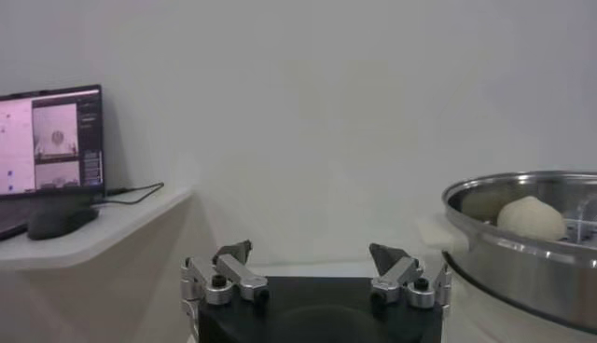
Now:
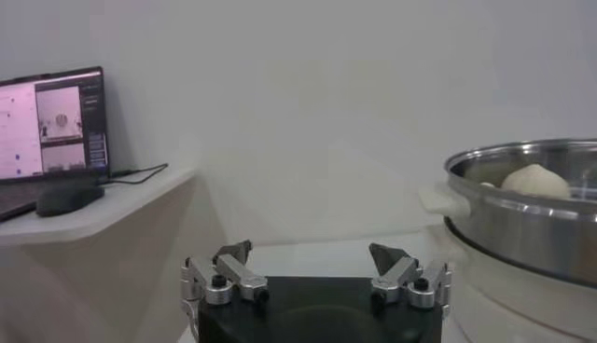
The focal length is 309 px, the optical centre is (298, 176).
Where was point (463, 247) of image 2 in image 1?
[460, 281]
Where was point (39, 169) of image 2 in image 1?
[32, 186]
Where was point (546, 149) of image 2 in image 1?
[542, 180]
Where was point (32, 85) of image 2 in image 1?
[29, 101]
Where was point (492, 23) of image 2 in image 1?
[487, 52]
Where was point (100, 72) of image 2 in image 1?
[98, 90]
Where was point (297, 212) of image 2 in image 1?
[293, 233]
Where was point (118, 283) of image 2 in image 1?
[109, 303]
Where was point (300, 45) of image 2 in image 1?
[299, 68]
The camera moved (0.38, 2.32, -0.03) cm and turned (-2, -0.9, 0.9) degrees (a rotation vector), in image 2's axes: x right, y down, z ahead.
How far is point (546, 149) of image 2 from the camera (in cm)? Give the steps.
Match in image 1: (542, 180)
Lens distortion: small
Without the rotation = (542, 180) rotated by (2, 0.9, -0.9) degrees = (550, 165)
Shift in y = 165 - 149 = 16 px
Pixels from centre = 165 - 176 = -11 px
Depth = (focal length * move down - pixels from centre * move ahead) / shift = (309 * 2.32 - (-11) * (-0.03)) / 16 = (716.88 - 0.33) / 16 = 716.55 / 16 = 44.8 cm
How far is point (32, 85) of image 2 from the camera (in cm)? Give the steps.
Match in image 1: (29, 101)
Lens distortion: small
Without the rotation = (29, 101) rotated by (2, 0.9, -0.9) degrees = (34, 95)
Shift in y = 95 - 85 = 10 px
Pixels from centre = 95 - 176 = -81 px
Depth = (focal length * move down - pixels from centre * move ahead) / shift = (309 * 2.32 - (-81) * (-0.03)) / 10 = (716.88 - 2.43) / 10 = 714.45 / 10 = 71.4 cm
